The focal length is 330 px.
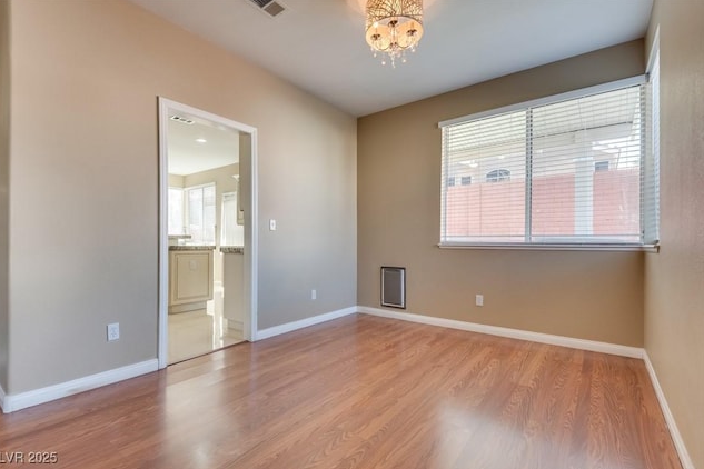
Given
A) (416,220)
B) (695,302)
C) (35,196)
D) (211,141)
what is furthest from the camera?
(211,141)

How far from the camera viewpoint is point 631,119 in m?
2.93

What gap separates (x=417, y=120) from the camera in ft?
13.9

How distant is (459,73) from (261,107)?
211cm

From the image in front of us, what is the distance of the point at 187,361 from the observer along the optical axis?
9.26ft

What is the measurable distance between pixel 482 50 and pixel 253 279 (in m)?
3.09

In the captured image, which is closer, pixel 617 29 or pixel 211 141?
pixel 617 29

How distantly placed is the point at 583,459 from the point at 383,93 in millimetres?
3731

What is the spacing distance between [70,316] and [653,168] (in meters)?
4.43

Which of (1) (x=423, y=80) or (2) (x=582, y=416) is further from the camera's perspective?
(1) (x=423, y=80)

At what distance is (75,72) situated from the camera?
223 cm

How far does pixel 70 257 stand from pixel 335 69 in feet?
9.21

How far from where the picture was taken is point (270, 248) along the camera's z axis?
3599mm

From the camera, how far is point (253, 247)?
134 inches

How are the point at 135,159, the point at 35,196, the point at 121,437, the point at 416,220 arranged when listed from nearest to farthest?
the point at 121,437
the point at 35,196
the point at 135,159
the point at 416,220

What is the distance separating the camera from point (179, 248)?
466cm

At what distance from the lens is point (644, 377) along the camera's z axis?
8.15 ft

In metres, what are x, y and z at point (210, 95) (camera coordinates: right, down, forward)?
(-1.28, -1.27, 3.02)

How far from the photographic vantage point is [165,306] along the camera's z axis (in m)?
2.70

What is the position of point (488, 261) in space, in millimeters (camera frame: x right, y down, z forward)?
(1508, 300, 3688)

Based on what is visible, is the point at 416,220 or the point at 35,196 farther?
the point at 416,220

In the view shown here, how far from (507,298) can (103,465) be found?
3474mm

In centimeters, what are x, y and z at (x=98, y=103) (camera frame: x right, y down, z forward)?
(-178, -92, 233)
